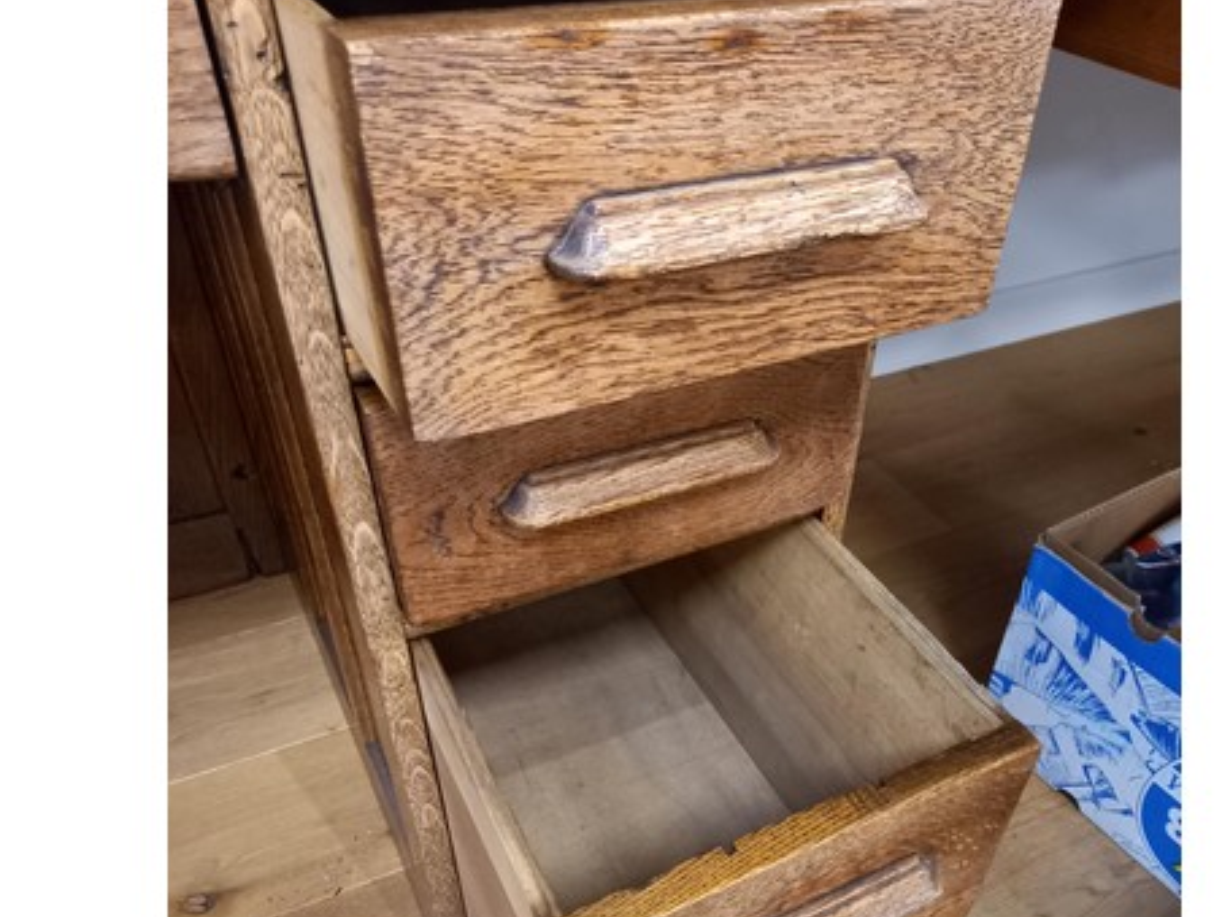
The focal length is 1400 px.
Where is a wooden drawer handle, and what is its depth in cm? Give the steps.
Location: (731, 220)
Opposite edges: (550, 250), (915, 190)
Span in pixels = √((915 − 550)² + (250 − 190)²) = 370 px
Actual span ≈ 15.4 cm
Distance from the camera = focal length × actual span / span in pixels = 1400 × 15.4 / 370 = 58.3 cm
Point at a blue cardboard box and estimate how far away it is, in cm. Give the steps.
Location: (1104, 677)
Opposite edges: (1077, 520), (1174, 894)
Span in pixels = √((1174 − 1077)² + (894 − 520)²) = 386 px
Actual span ≈ 28.9 cm
Distance from the camera = focal length × actual span / span in pixels = 1400 × 28.9 / 386 = 104.8 cm
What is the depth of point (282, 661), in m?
1.226
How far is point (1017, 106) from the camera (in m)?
0.629
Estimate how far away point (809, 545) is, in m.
0.857
